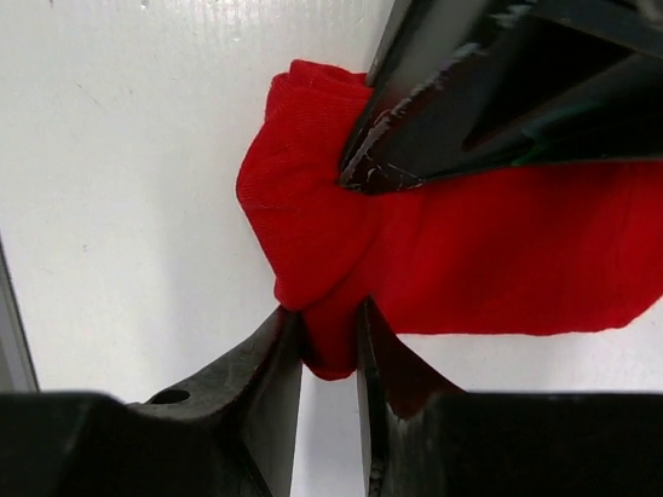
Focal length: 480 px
Where along the depth axis is the surface at column 200, row 344, counting from the camera in centimeters? A rough figure will do.
Answer: roughly 18 cm
How far is the surface at column 263, row 33 from where the picture was taken in centimeters? A rough figure will do.
Answer: roughly 14 cm
Checking: how far is the surface at column 251, row 237 from my camera right now in centimeters? A rough figure will do.
Answer: roughly 16 cm
Checking: how far is the surface at column 200, row 344 from the surface at column 126, row 370 in centimeters? A rough figure will do.
Answer: roughly 3 cm
Quick one: depth of the surface at column 16, row 125 in centimeters? A rough figure will do.
Answer: roughly 15 cm
Need to know if the surface at column 232, row 363 is further from the camera than the surface at column 126, row 370. Write 1 for yes and 0 for no.
Answer: 0
So how far away from us is the surface at column 370, row 230 in this picture in centimeters? A rough figure will do.
Answer: roughly 13 cm
